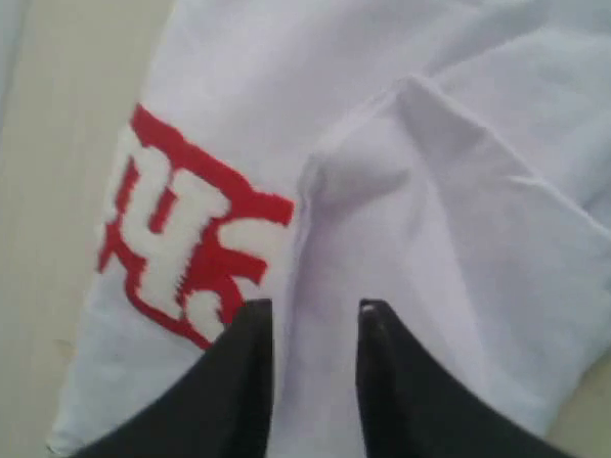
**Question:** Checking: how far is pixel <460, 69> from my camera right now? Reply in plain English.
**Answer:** Somewhere near 171 mm.

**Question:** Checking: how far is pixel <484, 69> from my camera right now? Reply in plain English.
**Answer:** Somewhere near 167 mm.

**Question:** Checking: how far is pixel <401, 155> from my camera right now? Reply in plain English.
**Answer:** Somewhere near 175 mm.

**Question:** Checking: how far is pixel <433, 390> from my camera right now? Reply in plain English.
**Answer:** Somewhere near 80 mm.

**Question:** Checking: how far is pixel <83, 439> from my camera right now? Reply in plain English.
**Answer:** Somewhere near 318 mm.

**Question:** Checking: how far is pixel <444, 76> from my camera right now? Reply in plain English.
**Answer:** Somewhere near 174 mm.

